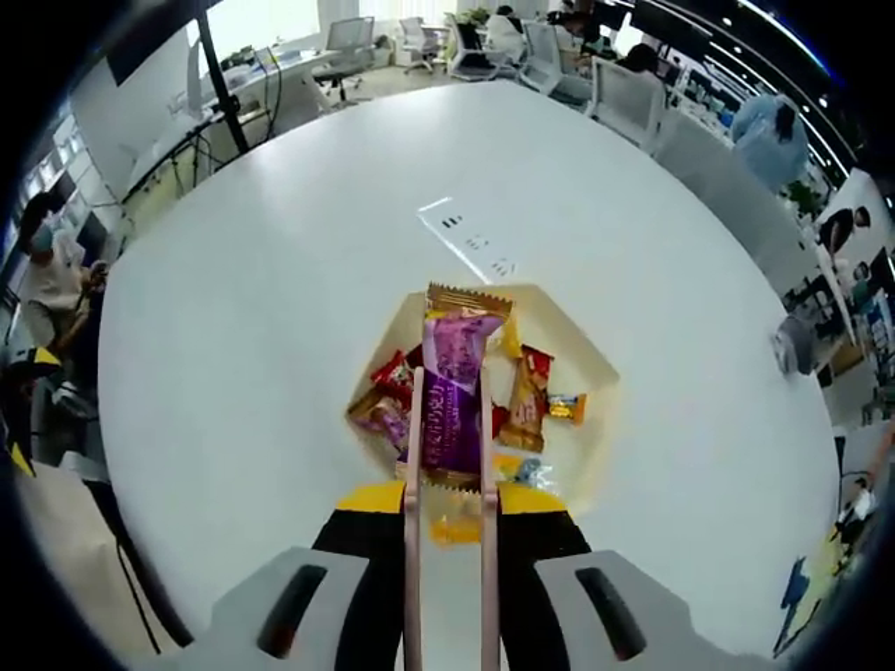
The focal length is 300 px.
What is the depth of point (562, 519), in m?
0.07
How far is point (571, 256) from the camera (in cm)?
31.2
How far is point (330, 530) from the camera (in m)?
0.07
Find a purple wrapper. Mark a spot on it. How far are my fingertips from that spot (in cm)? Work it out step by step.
Where the fingertips would meet: pixel (477, 465), depth: about 12.8 cm
Purple wrapper: pixel (455, 341), depth: about 11.9 cm
Ahead = object depth - fingertip depth = 11.9 - 12.8 = -0.9 cm
Right of the fingertips: about -1.0 cm
Down from the fingertips: about -5.7 cm
Total distance = sqrt(ahead^2 + right^2 + down^2) = sqrt((-0.9)^2 + (-1.0)^2 + (-5.7)^2) = 5.9 cm
